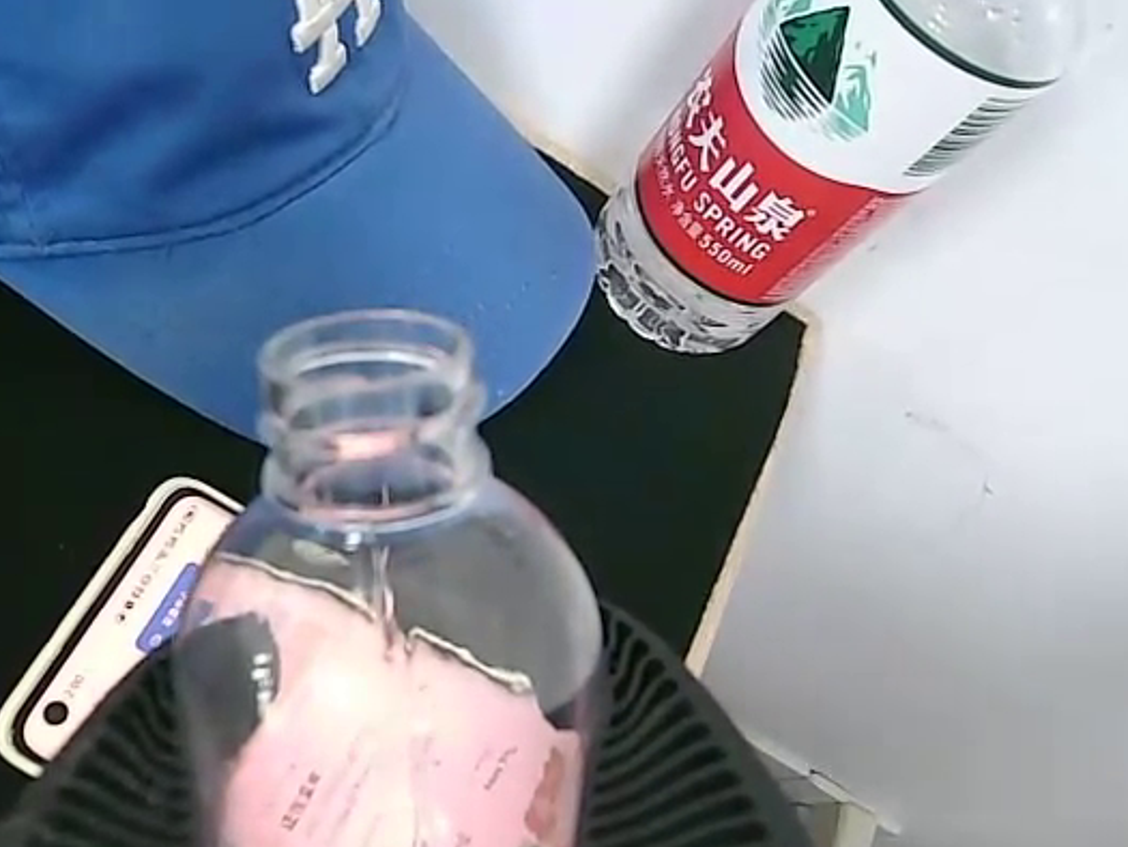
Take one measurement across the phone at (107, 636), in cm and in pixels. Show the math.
Real size ≈ 7.4 cm
Edges: (15, 767), (213, 489)
Size in pixels = sqrt((213 - 15)^2 + (767 - 489)^2) = 341 px
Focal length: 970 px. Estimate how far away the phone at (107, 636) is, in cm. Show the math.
Distance = focal length * real size / size in pixels = 970 * 7.4 / 341 = 21.0 cm
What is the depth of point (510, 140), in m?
0.28
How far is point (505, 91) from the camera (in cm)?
33.3
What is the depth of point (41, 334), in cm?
23.7
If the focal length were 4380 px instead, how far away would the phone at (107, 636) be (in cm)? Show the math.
Distance = focal length * real size / size in pixels = 4380 * 7.4 / 341 = 95.0 cm
